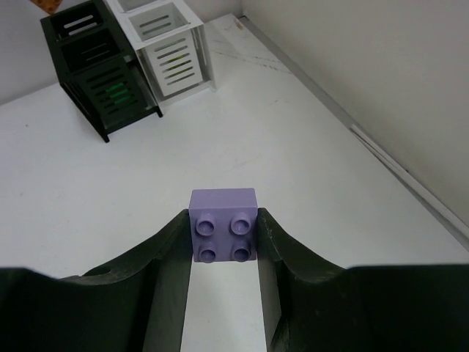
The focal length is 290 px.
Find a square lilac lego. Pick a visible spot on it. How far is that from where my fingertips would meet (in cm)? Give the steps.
Where the fingertips would meet: pixel (225, 215), depth ~ 14.9 cm
Square lilac lego: pixel (222, 214), depth ~ 13.2 cm
Ahead = object depth - fingertip depth = 13.2 - 14.9 = -1.7 cm
Right of the fingertips ~ -0.1 cm
Down from the fingertips ~ -0.3 cm
Distance = sqrt(ahead**2 + right**2 + down**2) = sqrt((-1.7)**2 + (-0.1)**2 + (-0.3)**2) = 1.7 cm
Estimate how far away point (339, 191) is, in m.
0.401
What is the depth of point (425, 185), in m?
0.404
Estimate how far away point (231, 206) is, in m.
0.132
